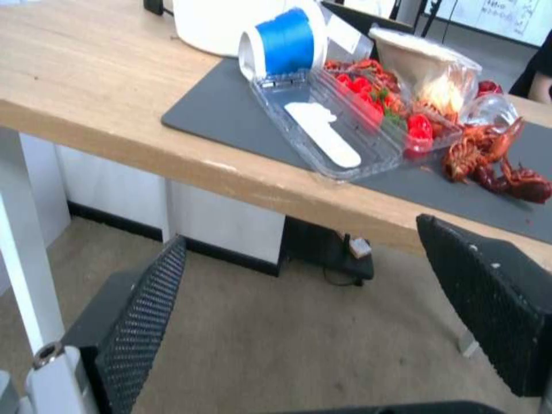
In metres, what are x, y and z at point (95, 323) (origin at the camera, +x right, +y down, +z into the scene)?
(-0.050, 0.023, 0.076)

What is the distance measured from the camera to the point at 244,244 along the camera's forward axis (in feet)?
3.668

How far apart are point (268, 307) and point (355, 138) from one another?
2.714 feet

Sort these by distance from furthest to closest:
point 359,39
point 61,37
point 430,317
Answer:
point 430,317, point 359,39, point 61,37

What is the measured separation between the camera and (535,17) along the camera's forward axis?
2.154 metres

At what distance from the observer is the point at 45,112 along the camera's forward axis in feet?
0.778

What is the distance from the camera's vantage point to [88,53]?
0.354 meters

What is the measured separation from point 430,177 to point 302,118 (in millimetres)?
149

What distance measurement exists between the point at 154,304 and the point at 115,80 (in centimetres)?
29.5

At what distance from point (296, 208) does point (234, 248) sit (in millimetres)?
922

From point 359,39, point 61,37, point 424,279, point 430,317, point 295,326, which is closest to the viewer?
point 61,37

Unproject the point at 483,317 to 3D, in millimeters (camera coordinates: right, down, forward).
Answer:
(60, 23, 81)

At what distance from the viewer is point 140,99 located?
11.49 inches

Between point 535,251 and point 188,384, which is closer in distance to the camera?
point 535,251

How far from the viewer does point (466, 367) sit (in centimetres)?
106.2

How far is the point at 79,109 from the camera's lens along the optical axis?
252 mm

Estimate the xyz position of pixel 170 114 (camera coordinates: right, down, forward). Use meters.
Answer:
(-0.107, -0.074, 0.277)

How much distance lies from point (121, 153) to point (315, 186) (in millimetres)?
171

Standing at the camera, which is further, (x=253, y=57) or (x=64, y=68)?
(x=253, y=57)

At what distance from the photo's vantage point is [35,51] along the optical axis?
0.324 metres

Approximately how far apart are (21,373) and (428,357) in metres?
1.305

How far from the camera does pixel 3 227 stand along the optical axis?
16.65 inches

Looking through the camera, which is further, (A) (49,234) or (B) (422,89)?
(A) (49,234)
